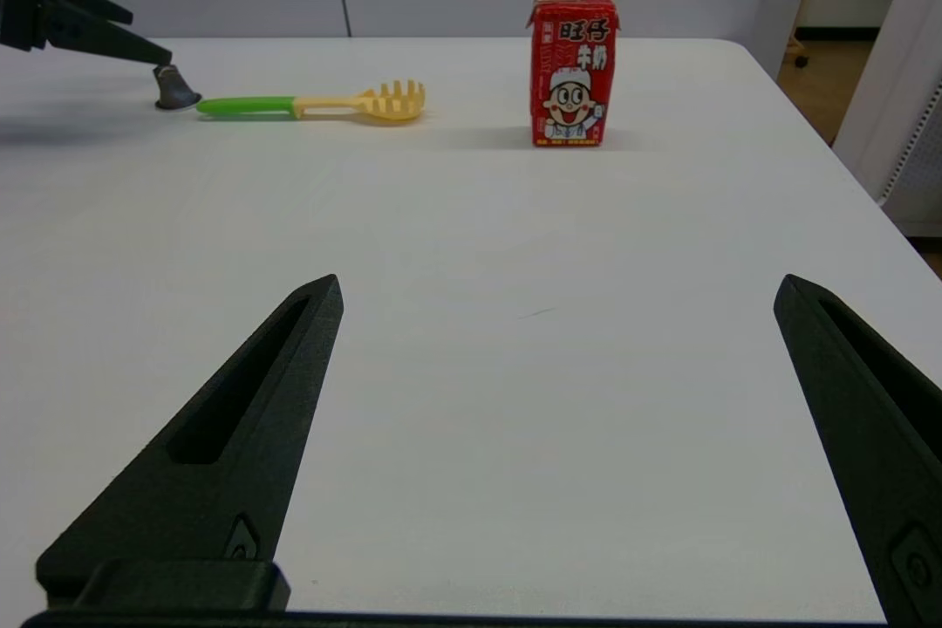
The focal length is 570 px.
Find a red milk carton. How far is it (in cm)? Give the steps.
Location: (563, 105)
Opposite edges: (531, 73), (612, 73)
Apparent size = 612 − 531 = 81 px
Real size ≈ 6.0 cm
Depth = focal length × real size ÷ apparent size = 570 × 6.0 ÷ 81 = 42.2 cm
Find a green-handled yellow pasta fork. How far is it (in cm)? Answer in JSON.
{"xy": [396, 105], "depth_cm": 48.1}
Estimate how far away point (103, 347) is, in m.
0.30
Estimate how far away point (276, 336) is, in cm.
11.0
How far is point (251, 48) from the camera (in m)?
0.65
